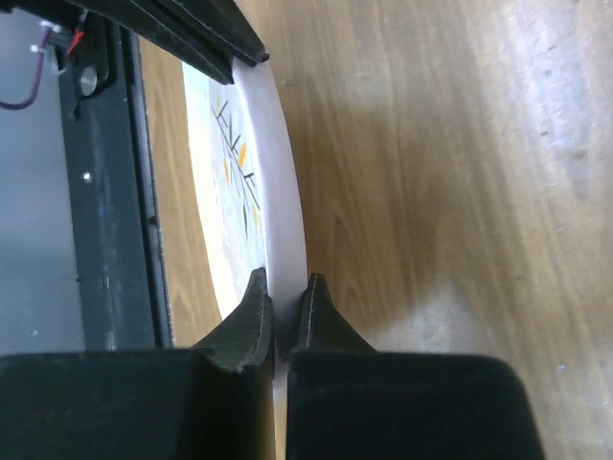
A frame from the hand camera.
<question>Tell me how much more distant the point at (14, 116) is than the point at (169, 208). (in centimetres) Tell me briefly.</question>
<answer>It's 17.3 centimeters deeper.</answer>
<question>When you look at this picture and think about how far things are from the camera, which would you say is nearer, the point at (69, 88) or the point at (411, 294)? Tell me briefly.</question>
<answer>The point at (411, 294) is nearer the lens.</answer>
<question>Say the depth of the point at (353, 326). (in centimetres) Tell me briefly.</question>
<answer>Close to 23.9 centimeters.</answer>
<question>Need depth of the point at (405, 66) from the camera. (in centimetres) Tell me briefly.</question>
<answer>Depth: 21.9 centimeters.</answer>
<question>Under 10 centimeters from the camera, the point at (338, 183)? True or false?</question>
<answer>false</answer>
